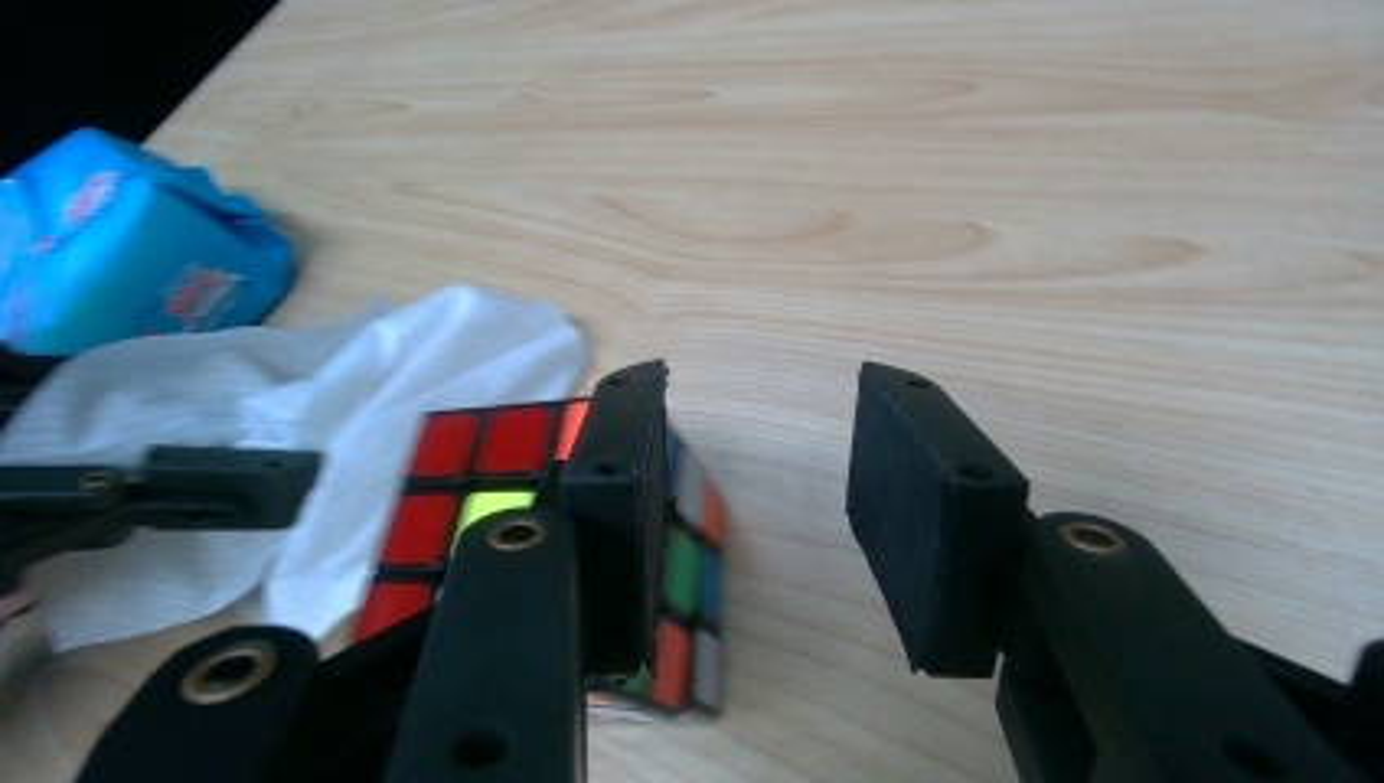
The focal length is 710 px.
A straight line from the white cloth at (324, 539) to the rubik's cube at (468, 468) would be 8.5 cm long.
